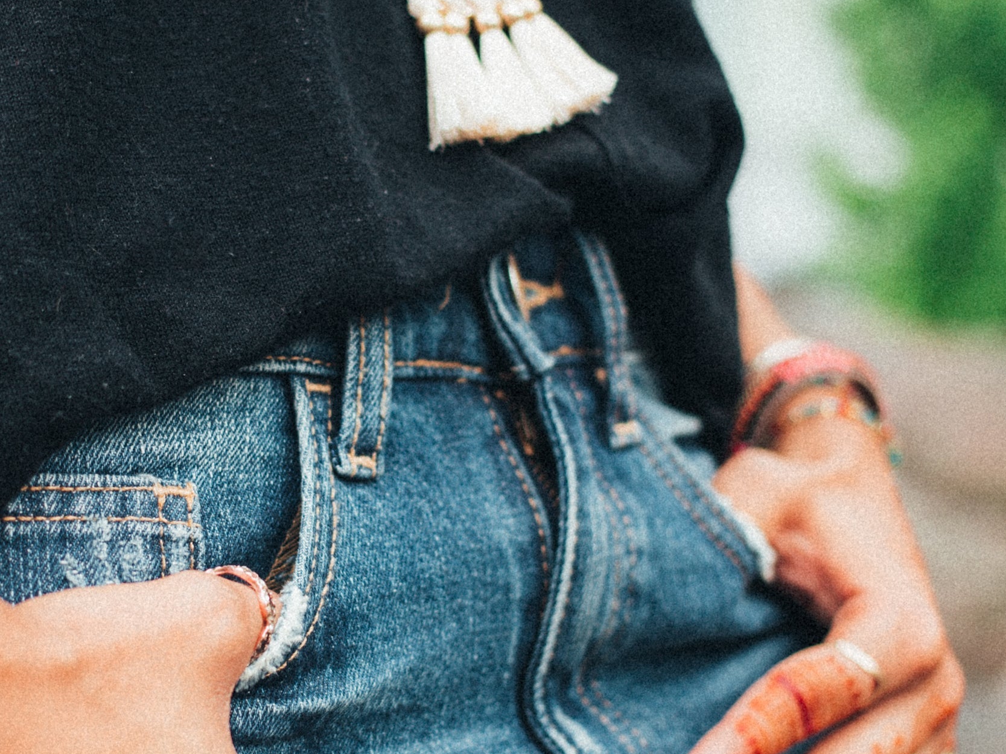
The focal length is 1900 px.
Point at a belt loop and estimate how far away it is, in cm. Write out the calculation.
Pixel: (612, 342)
Edge pixels: (591, 233), (630, 446)
Size in pixels = √((630 - 591)² + (446 - 233)²) = 217 px
Real size ≈ 5.1 cm
Depth = focal length · real size / size in pixels = 1900 · 5.1 / 217 = 44.7 cm
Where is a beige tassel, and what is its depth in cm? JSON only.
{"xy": [481, 1], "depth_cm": 42.0}
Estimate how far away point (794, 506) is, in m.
0.504
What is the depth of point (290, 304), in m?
0.366
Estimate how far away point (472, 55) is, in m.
0.412
